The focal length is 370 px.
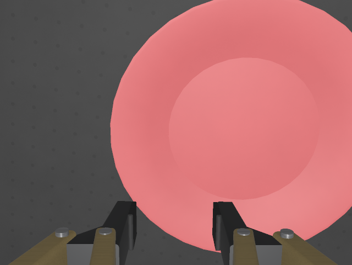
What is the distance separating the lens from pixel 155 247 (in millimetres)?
406

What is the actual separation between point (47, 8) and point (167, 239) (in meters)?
0.260

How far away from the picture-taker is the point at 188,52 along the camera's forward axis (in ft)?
1.060

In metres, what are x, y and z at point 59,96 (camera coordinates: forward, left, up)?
(0.353, 0.112, 0.035)

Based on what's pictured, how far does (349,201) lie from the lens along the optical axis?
35.3 cm

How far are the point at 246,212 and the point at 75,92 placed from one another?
0.208 meters

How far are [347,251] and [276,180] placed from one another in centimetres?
12.0

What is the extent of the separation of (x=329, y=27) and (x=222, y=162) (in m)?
0.154

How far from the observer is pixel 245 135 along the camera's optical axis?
0.354 meters

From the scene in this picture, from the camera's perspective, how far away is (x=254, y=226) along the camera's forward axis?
14.81 inches

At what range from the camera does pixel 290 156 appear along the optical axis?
1.178ft

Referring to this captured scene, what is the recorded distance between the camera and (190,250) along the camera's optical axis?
405 mm

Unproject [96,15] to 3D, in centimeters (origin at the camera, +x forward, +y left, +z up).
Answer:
(32.7, 7.1, 10.4)

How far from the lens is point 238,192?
0.375 m

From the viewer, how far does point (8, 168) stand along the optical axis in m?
0.381

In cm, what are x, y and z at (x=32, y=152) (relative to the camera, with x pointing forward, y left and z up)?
(37.4, 14.6, -2.0)

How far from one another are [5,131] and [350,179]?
34.1cm
